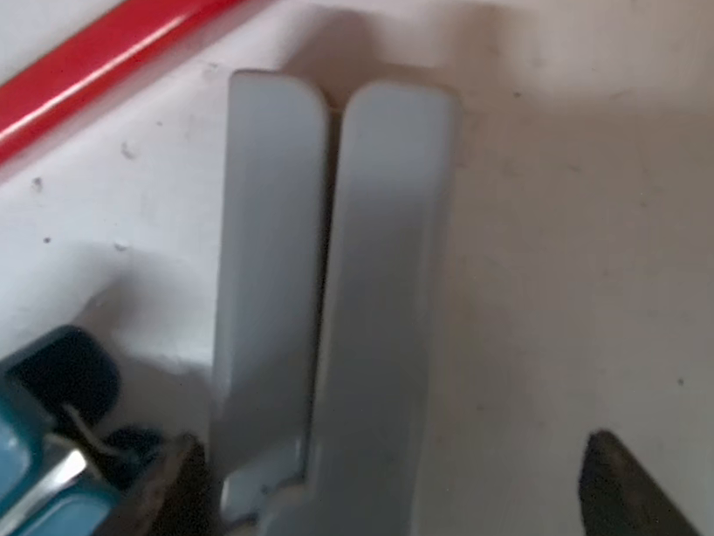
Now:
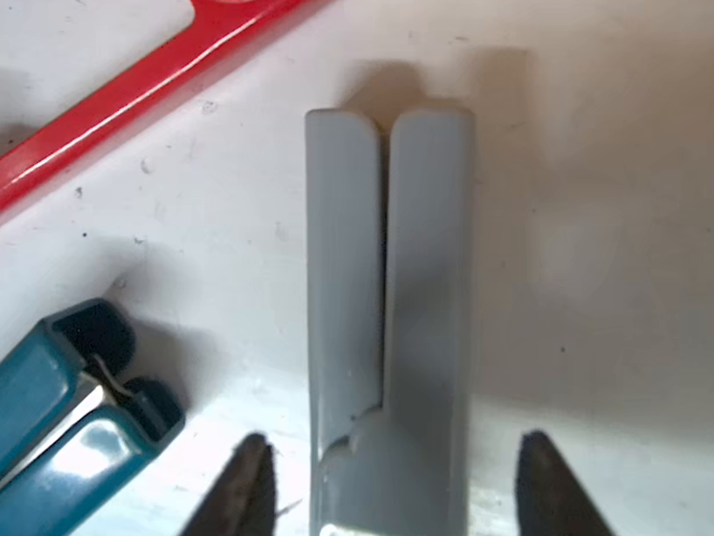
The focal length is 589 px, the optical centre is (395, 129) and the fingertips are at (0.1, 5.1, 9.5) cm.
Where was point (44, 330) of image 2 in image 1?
out of view
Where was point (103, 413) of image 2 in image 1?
[79, 488]
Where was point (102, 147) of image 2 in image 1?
[70, 124]
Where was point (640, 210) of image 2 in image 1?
out of view
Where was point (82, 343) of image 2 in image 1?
[48, 394]
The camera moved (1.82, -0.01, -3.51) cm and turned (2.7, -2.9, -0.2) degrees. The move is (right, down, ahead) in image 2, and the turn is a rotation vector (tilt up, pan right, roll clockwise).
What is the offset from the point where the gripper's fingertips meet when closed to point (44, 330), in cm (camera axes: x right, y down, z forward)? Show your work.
Match in image 1: out of view, so can't triangulate
Depth ~ 12.8 cm
Right of the camera ~ -7.7 cm
Down from the camera ~ 4.1 cm
Offset = (right, down, depth) - fingertips = (-7.7, 4.1, 12.8) - (0.1, 5.1, 9.5) = (-7.8, -1.0, 3.3) cm
Between the fingers? no
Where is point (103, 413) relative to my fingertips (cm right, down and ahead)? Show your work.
Match in image 1: (79, 488)
Lens distortion: small
Without the rotation = (79, 488) rotated by (-2.7, 2.9, 0.2) degrees = (106, 516)
Parallax in y = 516 - 413 = 103 px
Pixels from centre = 516 - 129 = 387 px
Depth = (focal length * move down - pixels from centre * move ahead) / parallax = (589 * (-0.01) - 387 * (-3.51)) / 103 = (-5.89 - (-1358.37)) / 103 = 1352.48 / 103 = 13.1 cm
Right of the camera ~ -6.5 cm
Down from the camera ~ 5.9 cm
Offset = (right, down, depth) - fingertips = (-6.5, 5.9, 13.1) - (0.1, 5.1, 9.5) = (-6.6, 0.8, 3.6) cm
Between the fingers? no
